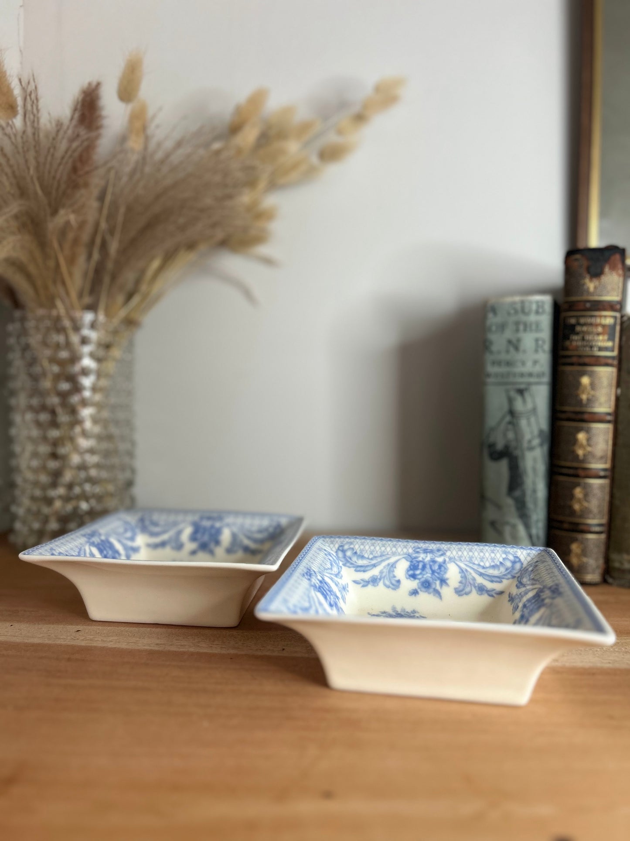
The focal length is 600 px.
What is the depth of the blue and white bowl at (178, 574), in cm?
48.5
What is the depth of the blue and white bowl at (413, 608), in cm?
37.3
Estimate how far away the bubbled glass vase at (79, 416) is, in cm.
68.7
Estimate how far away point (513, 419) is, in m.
0.63
